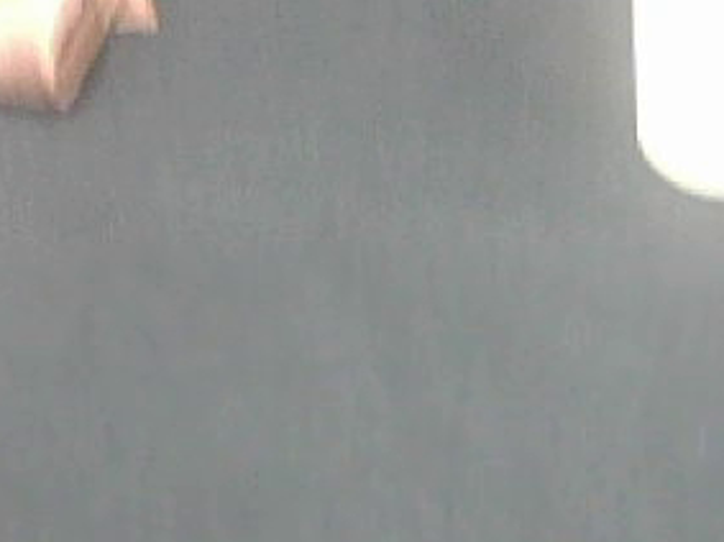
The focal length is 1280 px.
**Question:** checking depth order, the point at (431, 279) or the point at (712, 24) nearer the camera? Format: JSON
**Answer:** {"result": "point at (431, 279)"}

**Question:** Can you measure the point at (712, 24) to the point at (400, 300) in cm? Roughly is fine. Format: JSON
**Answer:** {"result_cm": 18}

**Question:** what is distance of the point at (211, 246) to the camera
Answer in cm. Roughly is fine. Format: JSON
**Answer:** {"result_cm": 44}

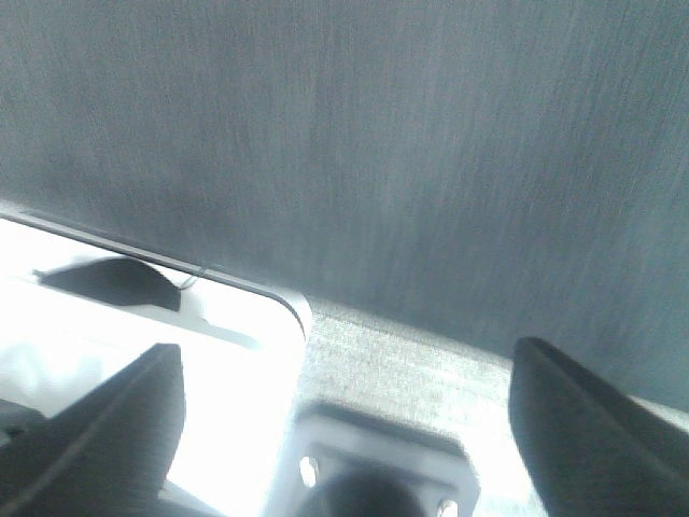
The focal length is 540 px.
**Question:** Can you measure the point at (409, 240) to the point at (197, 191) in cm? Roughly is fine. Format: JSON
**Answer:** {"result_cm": 11}

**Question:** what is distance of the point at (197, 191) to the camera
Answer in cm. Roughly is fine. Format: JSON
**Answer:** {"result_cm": 27}

